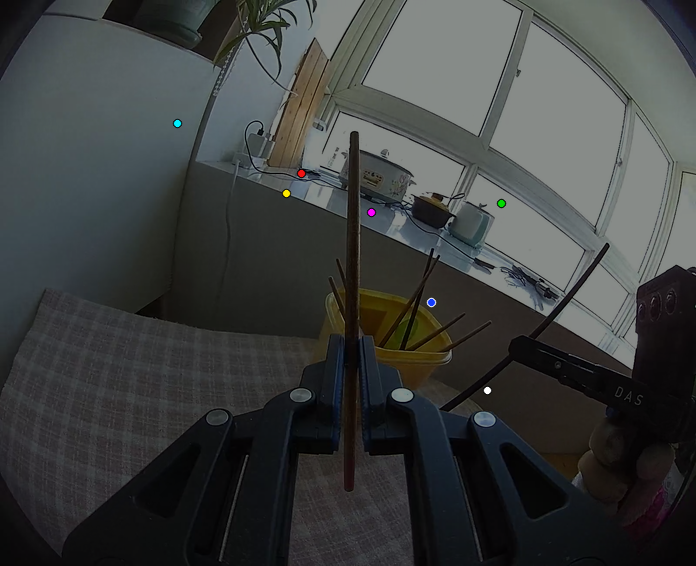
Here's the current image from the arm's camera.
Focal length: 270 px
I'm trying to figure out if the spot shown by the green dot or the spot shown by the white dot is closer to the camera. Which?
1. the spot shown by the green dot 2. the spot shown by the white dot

2

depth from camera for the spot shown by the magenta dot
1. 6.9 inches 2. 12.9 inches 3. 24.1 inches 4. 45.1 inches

3

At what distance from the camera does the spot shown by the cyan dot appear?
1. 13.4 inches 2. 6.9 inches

1

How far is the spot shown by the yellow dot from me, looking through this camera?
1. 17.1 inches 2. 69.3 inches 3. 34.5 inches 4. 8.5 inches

1

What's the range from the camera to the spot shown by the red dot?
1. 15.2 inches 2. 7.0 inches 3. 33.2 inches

3

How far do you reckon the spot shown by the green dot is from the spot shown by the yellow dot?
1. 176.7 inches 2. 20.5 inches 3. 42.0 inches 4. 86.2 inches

3

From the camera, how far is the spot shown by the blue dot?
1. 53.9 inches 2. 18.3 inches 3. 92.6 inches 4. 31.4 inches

2

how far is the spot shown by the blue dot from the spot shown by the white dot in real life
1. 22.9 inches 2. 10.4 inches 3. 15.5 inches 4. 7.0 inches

2

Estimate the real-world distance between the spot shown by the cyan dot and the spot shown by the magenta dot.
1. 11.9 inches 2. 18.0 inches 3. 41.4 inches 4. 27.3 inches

2

